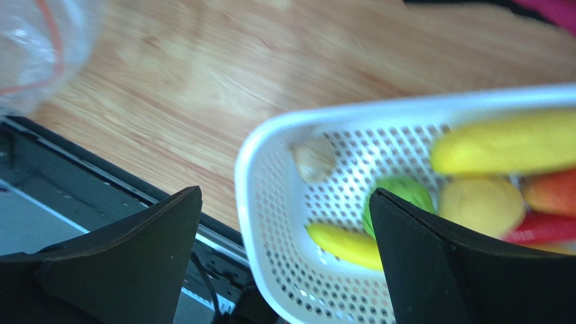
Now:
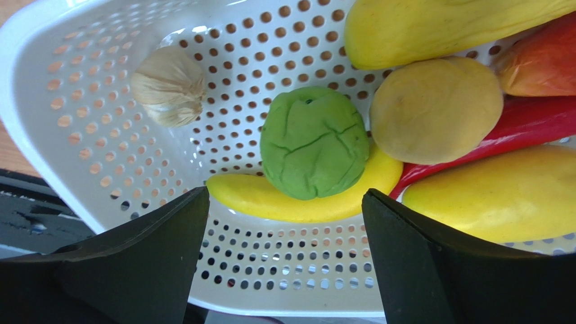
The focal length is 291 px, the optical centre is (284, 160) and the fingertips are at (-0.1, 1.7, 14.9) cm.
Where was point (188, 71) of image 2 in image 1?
[332, 152]
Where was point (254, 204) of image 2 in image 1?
[342, 247]
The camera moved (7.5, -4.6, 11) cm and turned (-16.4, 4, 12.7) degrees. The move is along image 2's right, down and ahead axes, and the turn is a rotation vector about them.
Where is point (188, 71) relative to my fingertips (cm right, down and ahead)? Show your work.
In image 1: (332, 152)
Lens distortion: small
With the camera's turn undone = (332, 152) rotated by (16.4, -4, -12.7) degrees = (301, 58)
Disparity in x = 301 - 188 = 113 px
Pixels from centre = 301 - 284 = 17 px
Depth = (focal length * move right - pixels from centre * move ahead) / disparity = (291 * 7.5 - 17 * 11) / 113 = (2182.5 - 187) / 113 = 1995.5 / 113 = 17.7 cm
Right of the camera = (x - centre x) * depth / focal length = (188 - 284) * 17.7 / 291 = -5.8 cm
Down from the camera = (y - centre y) * depth / focal length = (71 - 160) * 17.7 / 291 = -5.4 cm
Offset = (right, down, depth) - fingertips = (-5.8, -5.4, 17.7) - (-0.1, 1.7, 14.9) = (-5.7, -7.1, 2.8) cm
Would the fingertips close on that exact spot? no
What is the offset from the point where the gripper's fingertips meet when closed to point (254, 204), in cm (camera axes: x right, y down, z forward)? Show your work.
In image 1: (342, 247)
Lens distortion: small
With the camera's turn undone = (342, 247) rotated by (16.4, -4, -12.7) degrees = (327, 150)
Disparity in x = 327 - 254 = 73 px
Pixels from centre = 327 - 284 = 43 px
Depth = (focal length * move right - pixels from centre * move ahead) / disparity = (291 * 7.5 - 43 * 11) / 73 = (2182.5 - 473) / 73 = 1709.5 / 73 = 23.4 cm
Right of the camera = (x - centre x) * depth / focal length = (254 - 284) * 23.4 / 291 = -2.4 cm
Down from the camera = (y - centre y) * depth / focal length = (204 - 160) * 23.4 / 291 = 3.5 cm
Offset = (right, down, depth) - fingertips = (-2.4, 3.5, 23.4) - (-0.1, 1.7, 14.9) = (-2.3, 1.8, 8.5) cm
Would the fingertips close on that exact spot? no
